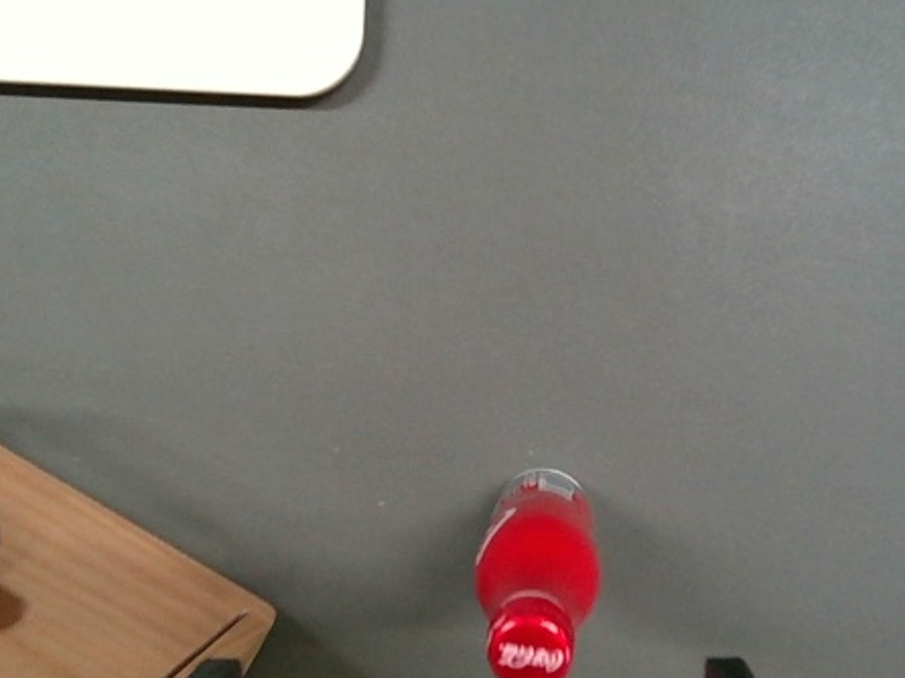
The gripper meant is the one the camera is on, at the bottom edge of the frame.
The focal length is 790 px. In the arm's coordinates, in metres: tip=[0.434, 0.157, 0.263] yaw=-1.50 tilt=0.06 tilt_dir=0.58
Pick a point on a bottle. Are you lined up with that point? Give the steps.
Bottle: pixel (538, 561)
Where the gripper would land: (513, 462)
Error right in the picture: about 0.013 m
Error up in the picture: about -0.014 m
Picture right, in the arm's axes = (cos(yaw), sin(yaw)) = (cos(-1.50), sin(-1.50)) = (0.071, -0.997)
Picture up, in the arm's axes = (-sin(yaw), cos(yaw)) = (0.997, 0.071)
Move = error right * picture right + error up * picture up = 0.013 * (0.071, -0.997) + (-0.014) * (0.997, 0.071) = (-0.013, -0.014) m
Goal = tip + move = (0.434, 0.157) + (-0.013, -0.014) = (0.421, 0.143) m
Length of the move = sqrt((-0.013)^2 + (-0.014)^2) = 0.019 m
Lined up (within 0.02 m)? 0.019 < 0.02, so yes
